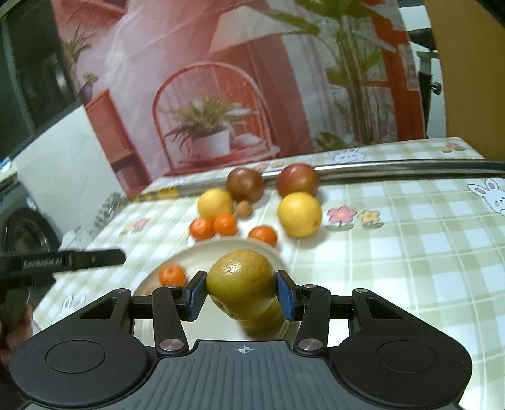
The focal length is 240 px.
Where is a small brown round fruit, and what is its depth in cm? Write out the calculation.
Position in the image: (244, 183)
Edge pixels: (226, 183), (264, 186)
Size in pixels = sqrt((264 - 226)^2 + (186 - 183)^2) = 38 px
Actual size: about 6.5 cm
Distance = focal length * actual size / size in pixels = 240 * 6.5 / 38 = 41.1 cm
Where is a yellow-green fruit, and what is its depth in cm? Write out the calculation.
Position in the image: (299, 211)
Edge pixels: (291, 193), (309, 235)
Size in pixels = sqrt((309 - 291)^2 + (235 - 193)^2) = 46 px
Actual size: about 5.7 cm
Distance = focal length * actual size / size in pixels = 240 * 5.7 / 46 = 29.7 cm
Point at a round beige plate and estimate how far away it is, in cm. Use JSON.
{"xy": [213, 325], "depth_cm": 22.9}
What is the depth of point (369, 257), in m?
0.234
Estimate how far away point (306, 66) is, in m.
0.561
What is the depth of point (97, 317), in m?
0.070
